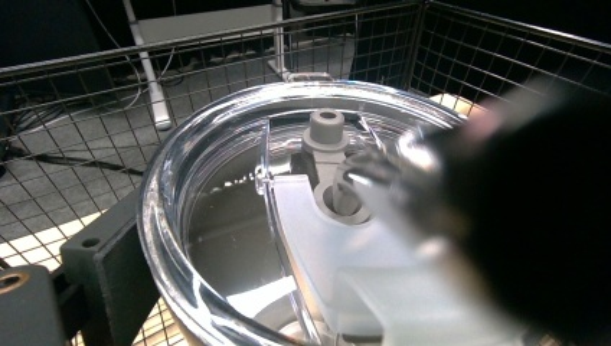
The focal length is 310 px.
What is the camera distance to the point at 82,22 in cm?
122.1

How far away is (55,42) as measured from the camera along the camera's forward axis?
1.296 m

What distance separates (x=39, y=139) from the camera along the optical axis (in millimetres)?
1400

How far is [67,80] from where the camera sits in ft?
4.666

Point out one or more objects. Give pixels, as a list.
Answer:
- clear plastic lid (215, 215)

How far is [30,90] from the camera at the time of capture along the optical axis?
149.5 centimetres

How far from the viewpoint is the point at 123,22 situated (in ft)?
4.944

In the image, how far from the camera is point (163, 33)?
5.076 feet

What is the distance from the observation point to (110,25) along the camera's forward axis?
1497 mm
